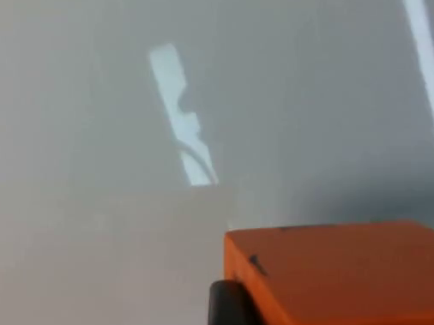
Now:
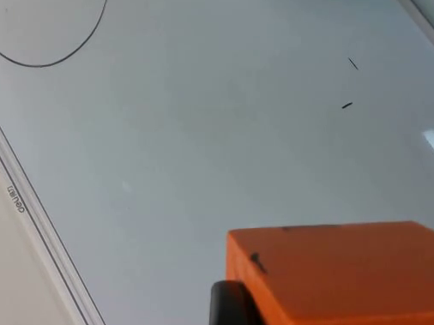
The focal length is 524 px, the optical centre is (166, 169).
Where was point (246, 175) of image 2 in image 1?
[202, 59]
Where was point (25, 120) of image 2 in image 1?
out of view
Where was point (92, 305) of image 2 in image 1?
out of view
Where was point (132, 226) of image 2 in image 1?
out of view
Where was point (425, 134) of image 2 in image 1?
out of view
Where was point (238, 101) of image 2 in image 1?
out of view
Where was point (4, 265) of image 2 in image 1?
out of view
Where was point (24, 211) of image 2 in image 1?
out of view
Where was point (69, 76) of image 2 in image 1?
out of view
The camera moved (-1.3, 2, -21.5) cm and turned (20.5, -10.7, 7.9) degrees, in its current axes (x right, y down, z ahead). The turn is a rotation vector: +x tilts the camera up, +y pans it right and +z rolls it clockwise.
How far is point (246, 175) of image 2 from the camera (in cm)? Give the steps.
Match in image 1: (202, 59)
Lens distortion: small
With the camera's turn undone = (202, 59) rotated by (-20.5, 10.7, -7.9) degrees = (300, 237)
Shift in y = 237 - 175 = 62 px
Pixels from centre = 237 - 169 = 68 px
Depth = (focal length * move down - pixels from centre * move ahead) / shift = (524 * 2 - 68 * (-21.5)) / 62 = (1048 - (-1462)) / 62 = 2510 / 62 = 40.5 cm
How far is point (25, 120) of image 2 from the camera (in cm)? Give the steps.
Match in image 1: out of view, so can't triangulate
Depth ~ 40.1 cm
